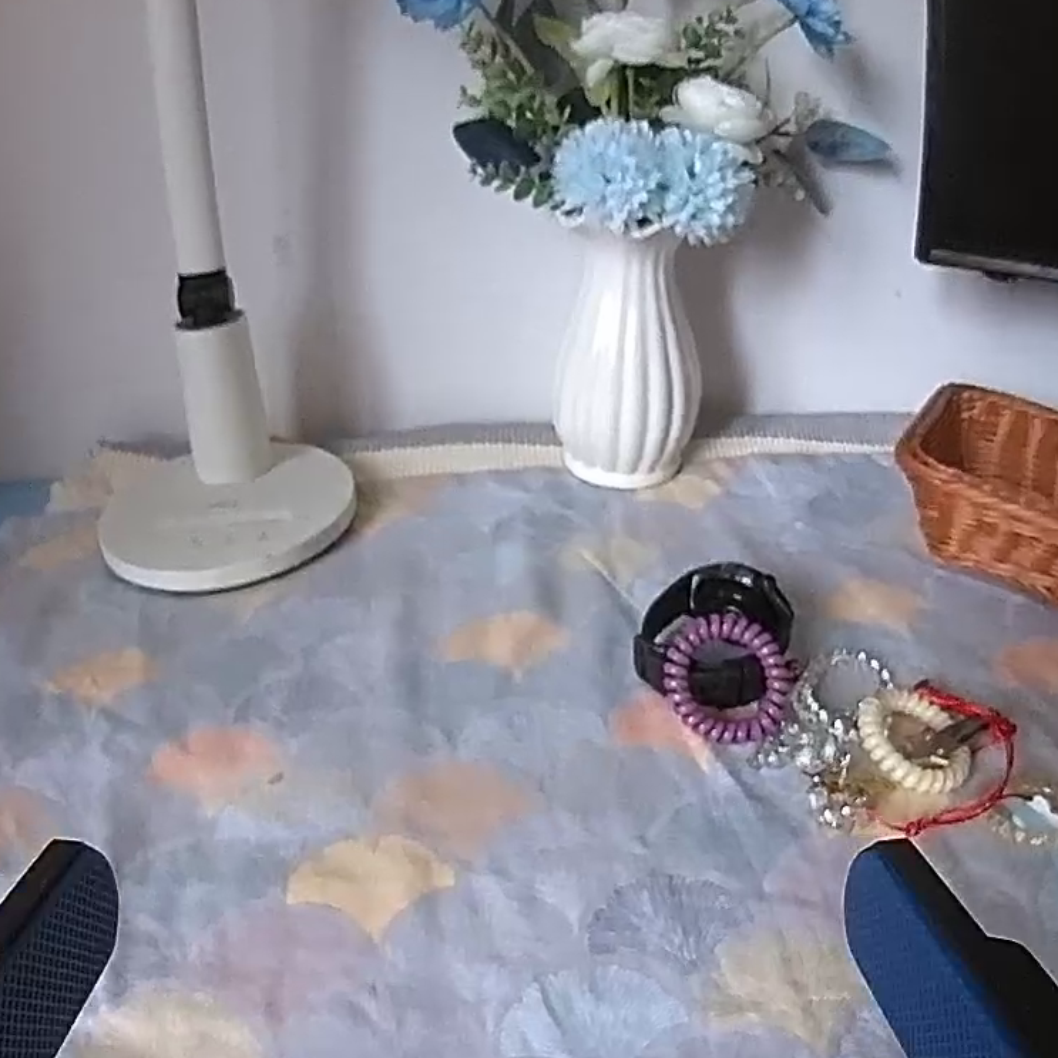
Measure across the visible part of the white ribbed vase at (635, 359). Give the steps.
True span ≈ 8.3 cm
Edges: (559, 356), (698, 362)
Apparent span = sqrt((698 - 559)^2 + (362 - 356)^2) = 139 px
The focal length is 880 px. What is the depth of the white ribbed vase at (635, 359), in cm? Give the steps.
Depth = focal length * true span / apparent span = 880 * 8.3 / 139 = 52.5 cm
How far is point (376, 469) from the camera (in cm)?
56.6
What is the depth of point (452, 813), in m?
0.324
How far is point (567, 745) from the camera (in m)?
0.354
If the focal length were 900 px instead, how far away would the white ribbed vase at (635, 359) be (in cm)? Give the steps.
Depth = focal length * true span / apparent span = 900 * 8.3 / 139 = 53.7 cm
